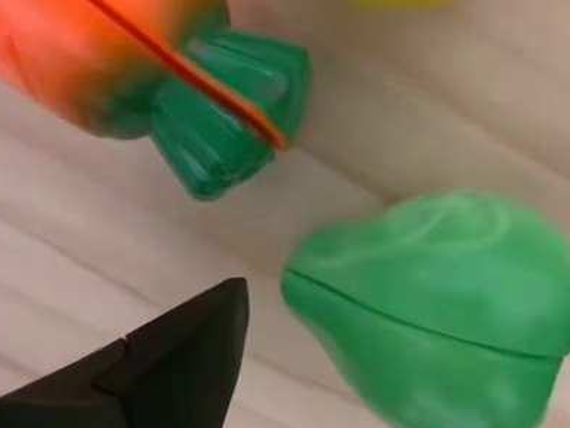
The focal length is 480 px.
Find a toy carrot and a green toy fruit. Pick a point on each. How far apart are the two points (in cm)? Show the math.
Toy carrot: at (98, 28), depth ≈ 7.3 cm
Green toy fruit: at (433, 289), depth ≈ 7.6 cm
Offset in the image plane ≈ 6.6 cm
Depth offset = 7.6 - 7.3 = 0.3 cm
Straight-line distance = sqrt(offset in the image plane^2 + depth offset^2) = sqrt(6.6^2 + 0.3^2) = 6.6 cm
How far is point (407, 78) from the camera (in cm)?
10.7
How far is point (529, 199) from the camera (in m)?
0.114
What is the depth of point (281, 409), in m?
0.133
